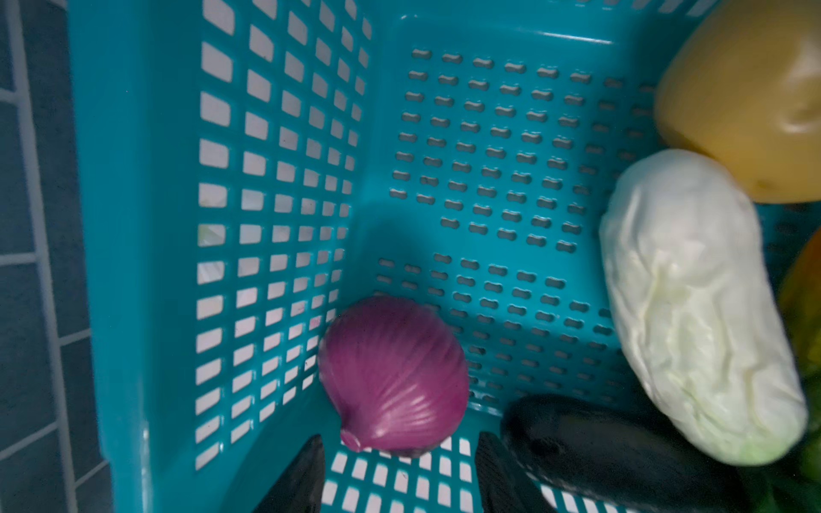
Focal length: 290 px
How far ahead of the fingertips, in the direction they point, is the teal basket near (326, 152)? No need to be exact. Write numbers in words. -> seventy-two millimetres
what's the forward distance to the dark eggplant near (620, 458) from the fingertips along the tool axis
No need to be exact. Write numbers in words. -> twenty millimetres
I need to point straight at the purple onion. How much left/right, how much up/down? No need to be exact. Write numbers in words. -> left: two millimetres / up: ten millimetres
How far is the teal basket displaced vertically from the end effector's aim, in the end effector frame? No need to be exact. Write numbers in words. -> up: seventy-eight millimetres
Is the gripper going to be short of the purple onion even after moving 10 millimetres in the direction it points? Return a boolean. -> true
Tell me how to nudge the arm so it's aiming right at the dark eggplant near (620, 458). No need to be exact. Write numbers in words. -> right: one hundred two millimetres / down: thirty-eight millimetres
